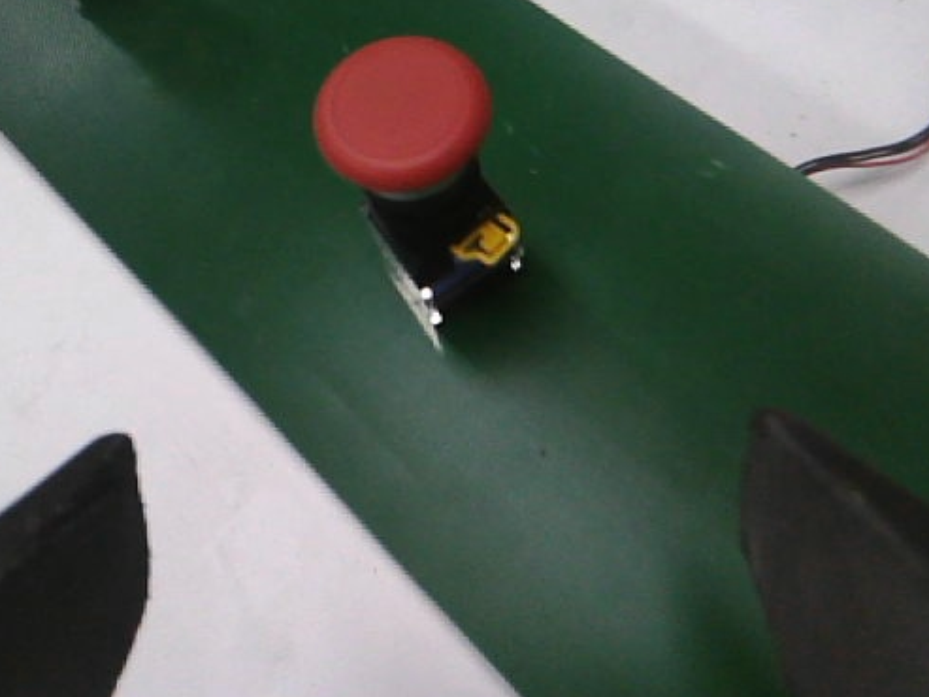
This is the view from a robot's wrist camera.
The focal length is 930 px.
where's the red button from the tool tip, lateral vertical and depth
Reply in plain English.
In the tool frame, the red button is offset from the fingertips by 1 cm to the left, 3 cm up and 9 cm forward.
